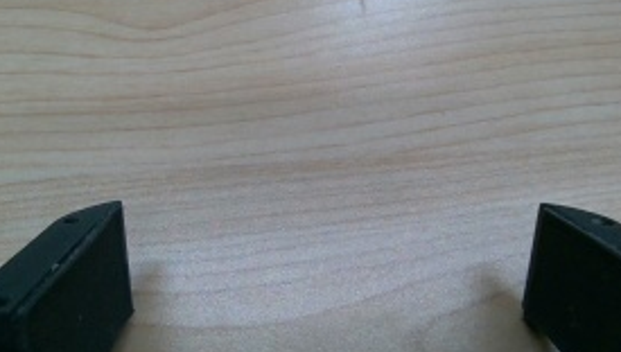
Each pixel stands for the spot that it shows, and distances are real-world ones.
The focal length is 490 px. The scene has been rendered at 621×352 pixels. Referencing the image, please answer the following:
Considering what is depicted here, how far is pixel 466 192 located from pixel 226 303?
6.1 cm

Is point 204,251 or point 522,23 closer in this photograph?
point 204,251

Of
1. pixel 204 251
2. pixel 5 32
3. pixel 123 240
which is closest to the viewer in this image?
pixel 123 240

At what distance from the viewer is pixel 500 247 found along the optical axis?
0.110 m

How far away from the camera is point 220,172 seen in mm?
116

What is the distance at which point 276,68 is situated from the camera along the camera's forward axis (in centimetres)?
13.4

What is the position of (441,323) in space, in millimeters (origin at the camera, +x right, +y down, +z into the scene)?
(27, 30, 100)

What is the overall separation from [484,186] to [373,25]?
5.7 cm

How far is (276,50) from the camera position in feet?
0.452

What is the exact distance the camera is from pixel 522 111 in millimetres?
130

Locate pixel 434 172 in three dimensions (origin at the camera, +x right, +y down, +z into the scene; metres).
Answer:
(0.030, -0.001, 0.119)

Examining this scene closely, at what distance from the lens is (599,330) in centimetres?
7.5

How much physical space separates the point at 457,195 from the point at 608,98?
54mm

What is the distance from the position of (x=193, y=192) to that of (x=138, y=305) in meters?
0.028

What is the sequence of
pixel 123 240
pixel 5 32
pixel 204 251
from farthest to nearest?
1. pixel 5 32
2. pixel 204 251
3. pixel 123 240

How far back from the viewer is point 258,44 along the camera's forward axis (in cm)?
13.9

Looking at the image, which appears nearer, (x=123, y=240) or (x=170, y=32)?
(x=123, y=240)

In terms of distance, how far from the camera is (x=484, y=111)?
0.426 ft

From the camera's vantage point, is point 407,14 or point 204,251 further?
point 407,14

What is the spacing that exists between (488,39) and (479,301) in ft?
0.255

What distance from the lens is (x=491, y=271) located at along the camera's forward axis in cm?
10.7

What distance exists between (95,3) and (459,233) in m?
0.121

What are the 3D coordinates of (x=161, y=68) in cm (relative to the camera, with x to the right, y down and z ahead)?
(-4.1, -2.9, 13.3)
